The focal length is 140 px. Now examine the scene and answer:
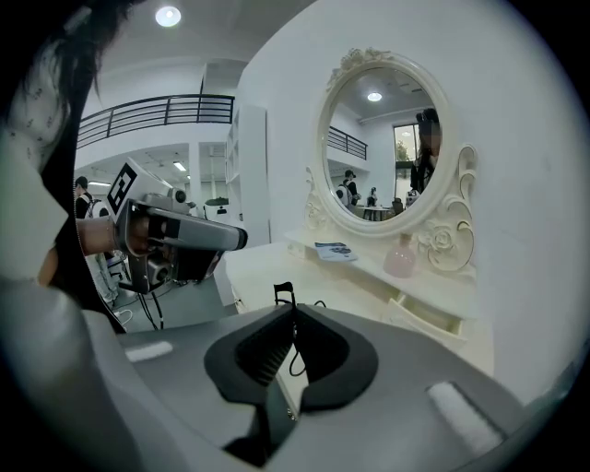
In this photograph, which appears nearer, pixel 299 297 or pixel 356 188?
pixel 299 297

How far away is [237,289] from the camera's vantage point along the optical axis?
0.42 metres

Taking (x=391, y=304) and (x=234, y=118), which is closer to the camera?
(x=391, y=304)

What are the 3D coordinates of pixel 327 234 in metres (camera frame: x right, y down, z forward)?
(0.143, -0.004, 0.610)

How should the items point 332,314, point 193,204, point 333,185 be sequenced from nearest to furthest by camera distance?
point 332,314, point 333,185, point 193,204

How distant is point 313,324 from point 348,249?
16.52 inches

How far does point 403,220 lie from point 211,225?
16.96 inches

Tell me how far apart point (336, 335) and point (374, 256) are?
1.318ft

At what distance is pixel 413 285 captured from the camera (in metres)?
0.25

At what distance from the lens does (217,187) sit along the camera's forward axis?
374.0cm

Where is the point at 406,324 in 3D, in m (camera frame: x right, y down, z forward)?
(0.208, 0.169, 0.195)

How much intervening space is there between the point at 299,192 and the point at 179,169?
15.528 feet

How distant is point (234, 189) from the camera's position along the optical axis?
1640 millimetres

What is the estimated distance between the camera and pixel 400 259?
287mm

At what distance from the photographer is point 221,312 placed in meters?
1.18

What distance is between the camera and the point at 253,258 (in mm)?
631

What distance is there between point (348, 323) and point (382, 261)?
1.214 ft

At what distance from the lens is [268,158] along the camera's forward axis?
3.803 feet

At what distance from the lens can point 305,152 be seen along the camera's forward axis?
712 mm

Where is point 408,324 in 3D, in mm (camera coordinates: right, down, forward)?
(209, 164, 190)

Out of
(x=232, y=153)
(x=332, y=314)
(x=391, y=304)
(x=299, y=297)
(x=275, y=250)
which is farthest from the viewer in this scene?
(x=232, y=153)

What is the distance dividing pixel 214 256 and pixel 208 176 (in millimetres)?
4517

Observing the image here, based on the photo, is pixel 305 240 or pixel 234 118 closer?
pixel 305 240
